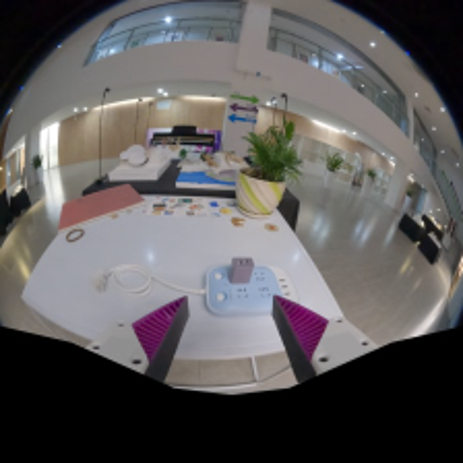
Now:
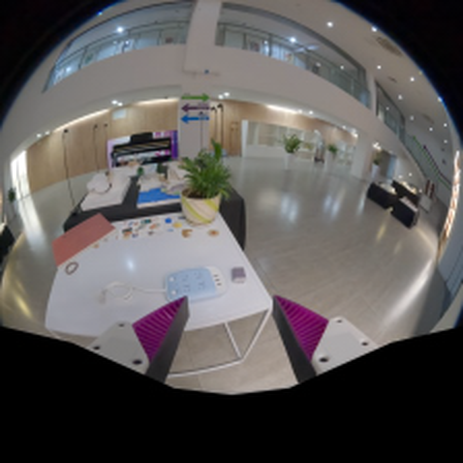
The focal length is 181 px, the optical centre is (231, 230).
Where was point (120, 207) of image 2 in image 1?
[155, 184]
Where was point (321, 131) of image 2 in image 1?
[361, 154]
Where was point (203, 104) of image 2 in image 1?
[252, 106]
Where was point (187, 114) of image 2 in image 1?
[234, 114]
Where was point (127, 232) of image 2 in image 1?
[158, 208]
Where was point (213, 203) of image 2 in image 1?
[279, 190]
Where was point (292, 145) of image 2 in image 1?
[334, 164]
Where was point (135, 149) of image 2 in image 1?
[176, 141]
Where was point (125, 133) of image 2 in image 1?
[167, 124]
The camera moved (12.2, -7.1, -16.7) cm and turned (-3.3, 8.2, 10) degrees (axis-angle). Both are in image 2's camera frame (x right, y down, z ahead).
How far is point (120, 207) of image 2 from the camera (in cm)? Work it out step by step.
Match in image 1: (155, 184)
Lens distortion: too large to triangulate
Depth ≈ 97.5 cm
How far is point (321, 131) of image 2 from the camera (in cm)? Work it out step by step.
Match in image 1: (361, 154)
Lens distortion: too large to triangulate
Depth ≈ 600.6 cm
